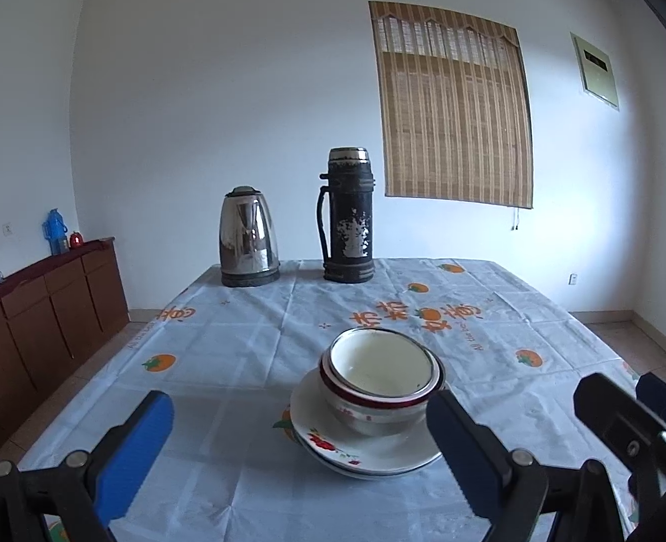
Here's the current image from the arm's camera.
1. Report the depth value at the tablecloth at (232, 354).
1.5 feet
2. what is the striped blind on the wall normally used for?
it's used to block out light and give privacy at a window.
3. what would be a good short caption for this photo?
stacked dishes on a covered table
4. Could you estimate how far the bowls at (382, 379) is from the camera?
1.0 feet
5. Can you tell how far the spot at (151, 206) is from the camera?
6.6 feet
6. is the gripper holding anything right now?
no, nothing
